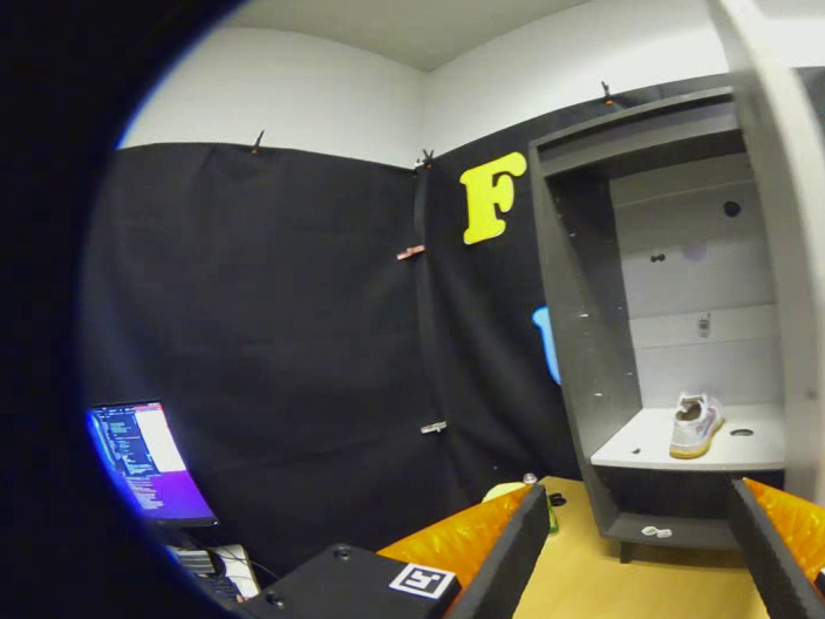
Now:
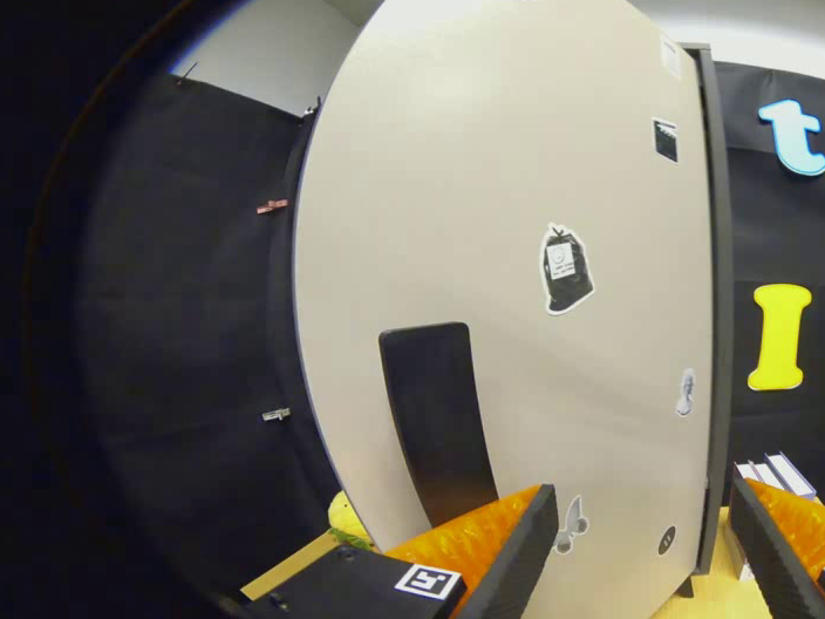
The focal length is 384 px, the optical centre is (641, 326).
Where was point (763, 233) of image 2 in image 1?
out of view
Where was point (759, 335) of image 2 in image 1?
out of view
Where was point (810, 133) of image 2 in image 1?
out of view
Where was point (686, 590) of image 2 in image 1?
hidden
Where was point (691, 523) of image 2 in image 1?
hidden
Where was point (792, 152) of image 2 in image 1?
out of view
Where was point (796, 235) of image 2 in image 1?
out of view
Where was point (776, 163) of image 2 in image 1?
out of view
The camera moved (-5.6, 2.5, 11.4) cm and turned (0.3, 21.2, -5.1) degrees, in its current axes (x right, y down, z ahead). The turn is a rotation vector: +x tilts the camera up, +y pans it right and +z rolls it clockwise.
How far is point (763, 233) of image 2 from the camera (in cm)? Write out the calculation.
In image 1: out of view, so can't triangulate
Estimated depth ≈ 89.3 cm
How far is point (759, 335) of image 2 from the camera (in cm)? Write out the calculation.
In image 1: out of view, so can't triangulate
Estimated depth ≈ 92.2 cm
